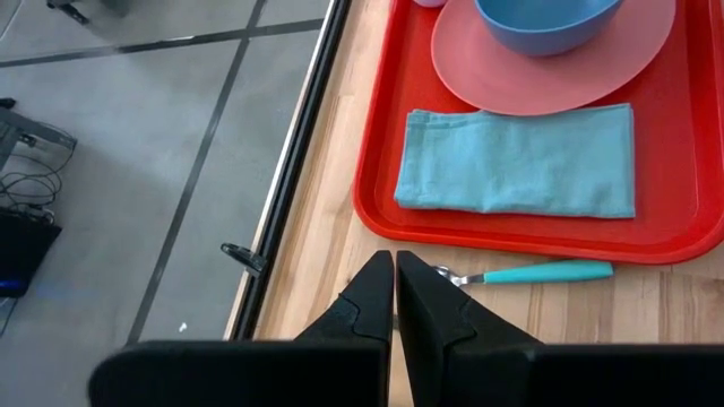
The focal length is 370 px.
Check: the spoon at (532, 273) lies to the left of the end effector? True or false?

False.

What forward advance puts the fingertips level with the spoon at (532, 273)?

8.1 inches.

